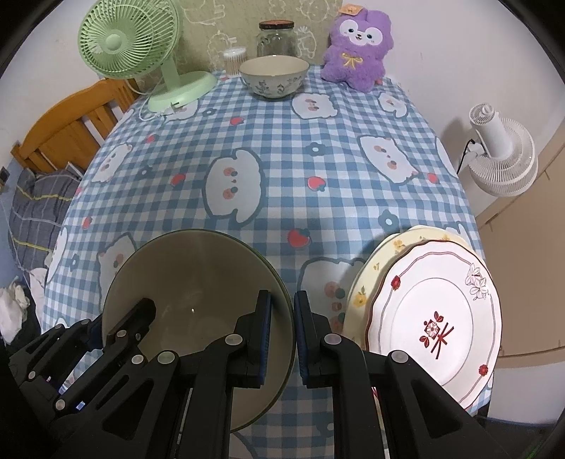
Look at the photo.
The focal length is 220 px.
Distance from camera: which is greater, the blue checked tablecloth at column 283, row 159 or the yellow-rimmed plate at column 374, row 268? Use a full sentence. Of the blue checked tablecloth at column 283, row 159 and the yellow-rimmed plate at column 374, row 268, the camera is farther from the blue checked tablecloth.
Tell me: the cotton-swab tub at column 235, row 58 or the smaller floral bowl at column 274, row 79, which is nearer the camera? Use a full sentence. In the depth comparison of the cotton-swab tub at column 235, row 58 and the smaller floral bowl at column 274, row 79, the closer one is the smaller floral bowl.
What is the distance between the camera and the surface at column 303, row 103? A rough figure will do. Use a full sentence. The surface at column 303, row 103 is at a depth of 0.33 metres.
